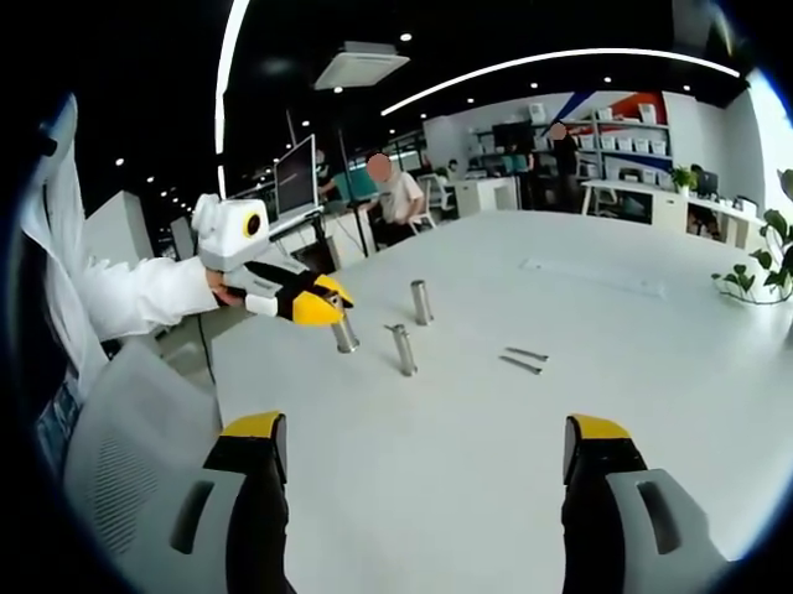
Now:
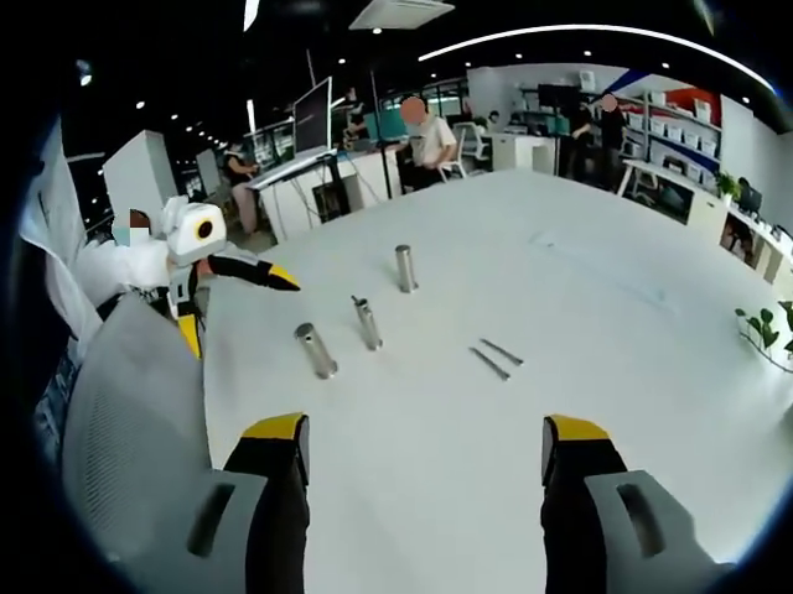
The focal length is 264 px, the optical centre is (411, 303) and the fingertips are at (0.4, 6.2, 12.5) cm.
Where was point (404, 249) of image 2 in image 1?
[419, 283]
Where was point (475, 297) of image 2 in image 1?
[488, 318]
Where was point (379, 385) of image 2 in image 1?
[427, 401]
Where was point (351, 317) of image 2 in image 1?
[381, 347]
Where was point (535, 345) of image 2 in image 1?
[553, 344]
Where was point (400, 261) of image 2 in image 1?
[416, 296]
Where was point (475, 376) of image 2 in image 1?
[510, 378]
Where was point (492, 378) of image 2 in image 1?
[525, 375]
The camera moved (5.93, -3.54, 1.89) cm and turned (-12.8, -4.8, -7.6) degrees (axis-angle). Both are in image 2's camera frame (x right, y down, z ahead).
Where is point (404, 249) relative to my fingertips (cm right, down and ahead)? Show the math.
Same point in image 1: (419, 283)
Lens distortion: small
With the camera's turn undone = (419, 283) rotated by (12.8, 4.8, 7.6) degrees = (449, 224)
Shift in x = 449 - 404 = 45 px
Pixels from centre = 449 - 411 = 38 px
Depth = (focal length · move right - pixels from centre · move ahead) / shift = (264 · 5.93 - 38 · 1.89) / 45 = (1565.52 - 71.82) / 45 = 1493.7 / 45 = 33.2 cm
Right of the camera = (x - centre x) · depth / focal length = (404 - 411) · 33.2 / 264 = -0.9 cm
Down from the camera = (y - centre y) · depth / focal length = (249 - 303) · 33.2 / 264 = -6.8 cm
Offset = (right, down, depth) - fingertips = (-0.9, -6.8, 33.2) - (0.4, 6.2, 12.5) = (-1.3, -13.0, 20.7) cm
Between the fingers? no
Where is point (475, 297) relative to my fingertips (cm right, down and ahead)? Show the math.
Same point in image 1: (488, 318)
Lens distortion: small
With the camera's turn undone = (488, 318) rotated by (12.8, 4.8, 7.6) degrees = (515, 270)
Shift in x = 515 - 475 = 40 px
Pixels from centre = 515 - 411 = 104 px
Depth = (focal length · move right - pixels from centre · move ahead) / shift = (264 · 5.93 - 104 · 1.89) / 40 = (1565.52 - 196.56) / 40 = 1368.96 / 40 = 34.2 cm
Right of the camera = (x - centre x) · depth / focal length = (475 - 411) · 34.2 / 264 = 8.3 cm
Down from the camera = (y - centre y) · depth / focal length = (297 - 303) · 34.2 / 264 = -0.8 cm
Offset = (right, down, depth) - fingertips = (8.3, -0.8, 34.2) - (0.4, 6.2, 12.5) = (7.9, -7.0, 21.7) cm
Between the fingers? no
